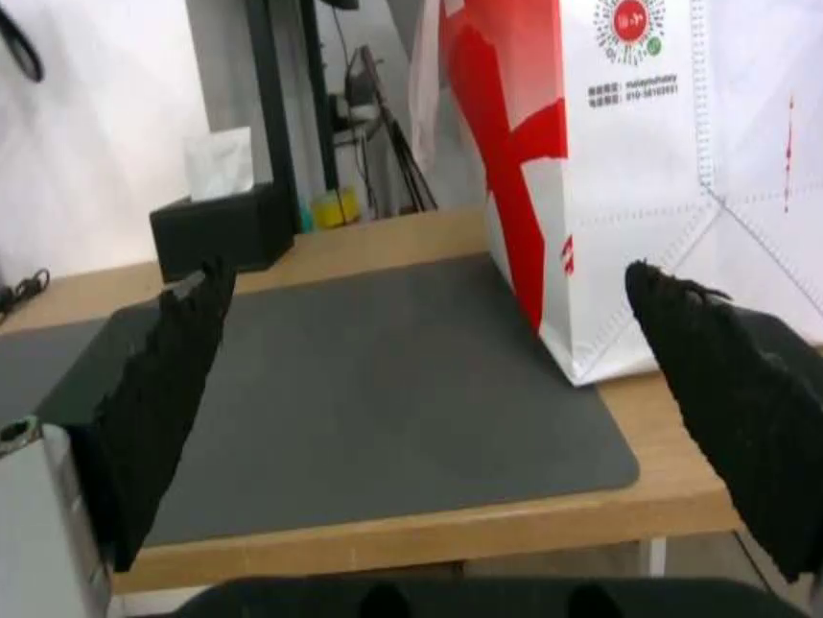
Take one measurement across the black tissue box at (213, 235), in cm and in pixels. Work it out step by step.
Real span ≈ 22.8 cm
Edge pixels: (157, 246), (291, 221)
Apparent span = √((291 − 157)² + (246 − 221)²) = 136 px
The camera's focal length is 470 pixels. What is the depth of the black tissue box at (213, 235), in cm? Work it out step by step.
Depth = focal length × real span / apparent span = 470 × 22.8 / 136 = 78.8 cm
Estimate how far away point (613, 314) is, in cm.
34.4
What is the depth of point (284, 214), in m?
0.844
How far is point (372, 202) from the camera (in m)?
2.229
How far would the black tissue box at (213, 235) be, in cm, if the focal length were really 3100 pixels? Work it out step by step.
Depth = focal length × real span / apparent span = 3100 × 22.8 / 136 = 519.7 cm
